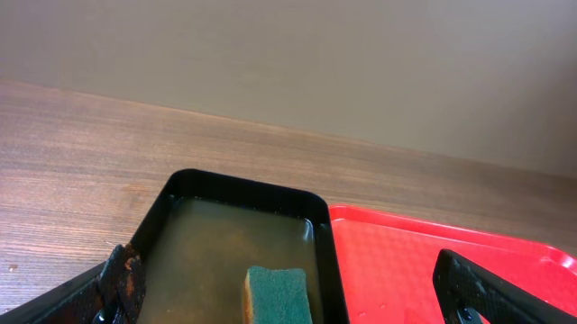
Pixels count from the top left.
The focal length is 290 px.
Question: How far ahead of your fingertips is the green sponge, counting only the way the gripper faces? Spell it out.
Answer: Eleven centimetres

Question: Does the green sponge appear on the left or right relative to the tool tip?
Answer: Left

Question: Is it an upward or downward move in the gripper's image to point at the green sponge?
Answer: Down

